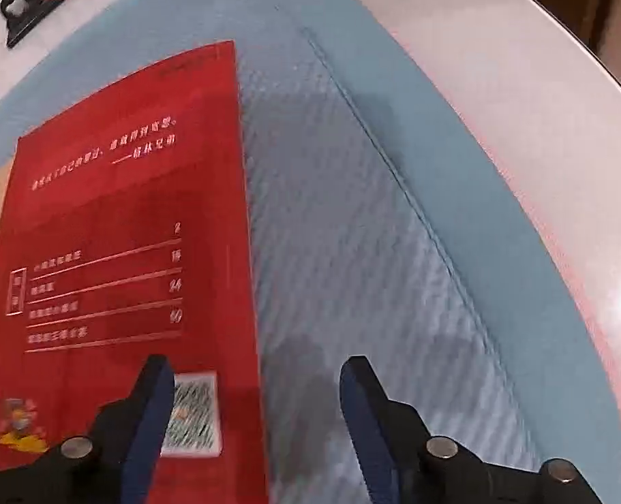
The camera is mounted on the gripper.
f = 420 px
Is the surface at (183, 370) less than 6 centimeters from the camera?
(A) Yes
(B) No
B

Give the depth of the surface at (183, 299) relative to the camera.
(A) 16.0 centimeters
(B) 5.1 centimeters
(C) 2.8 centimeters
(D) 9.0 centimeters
A

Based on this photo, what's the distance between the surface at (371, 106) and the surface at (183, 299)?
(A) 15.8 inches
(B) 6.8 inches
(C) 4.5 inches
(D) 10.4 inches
C

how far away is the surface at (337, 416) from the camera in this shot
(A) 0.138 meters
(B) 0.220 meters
A

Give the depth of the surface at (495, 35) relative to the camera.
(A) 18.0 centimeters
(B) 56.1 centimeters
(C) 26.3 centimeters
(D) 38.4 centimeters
A

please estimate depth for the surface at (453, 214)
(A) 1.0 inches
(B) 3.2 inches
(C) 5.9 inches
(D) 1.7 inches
C

